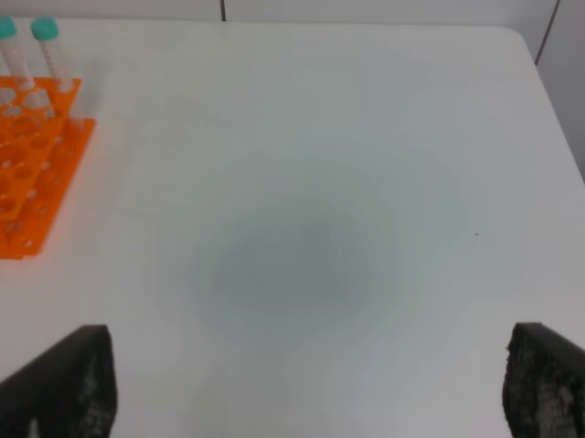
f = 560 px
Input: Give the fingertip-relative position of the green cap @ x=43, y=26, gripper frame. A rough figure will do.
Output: Left 8 in, up 2 in and forward 15 in
